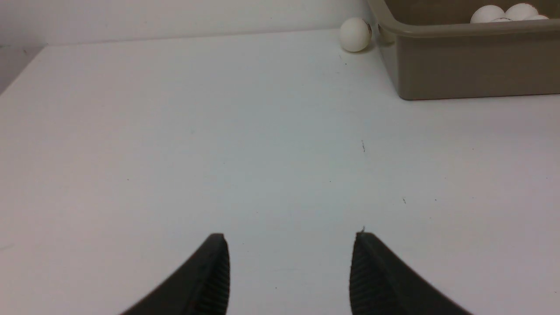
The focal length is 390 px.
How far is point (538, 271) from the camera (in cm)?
26.3
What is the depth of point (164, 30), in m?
0.572
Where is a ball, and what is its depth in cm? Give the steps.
Pixel: (355, 29)
Endpoints: (355, 17), (355, 51)
Size in the image = 51 − 17 = 34 px
Physical size ≈ 4.1 cm
Depth = focal length × physical size / size in the image = 390 × 4.1 / 34 = 47.0 cm
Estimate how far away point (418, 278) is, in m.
0.090
